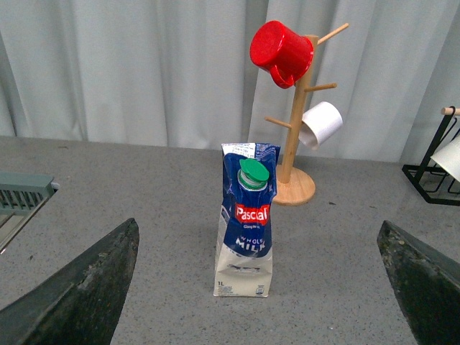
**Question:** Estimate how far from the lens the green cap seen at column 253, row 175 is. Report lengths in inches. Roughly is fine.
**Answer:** 11 in

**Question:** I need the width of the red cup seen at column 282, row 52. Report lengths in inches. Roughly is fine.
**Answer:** 4 in

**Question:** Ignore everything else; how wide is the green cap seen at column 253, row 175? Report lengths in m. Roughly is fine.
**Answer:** 0.03 m

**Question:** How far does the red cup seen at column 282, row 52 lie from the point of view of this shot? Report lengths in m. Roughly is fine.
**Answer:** 0.39 m

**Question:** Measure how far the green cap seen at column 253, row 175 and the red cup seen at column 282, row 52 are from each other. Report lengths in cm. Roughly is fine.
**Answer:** 20 cm

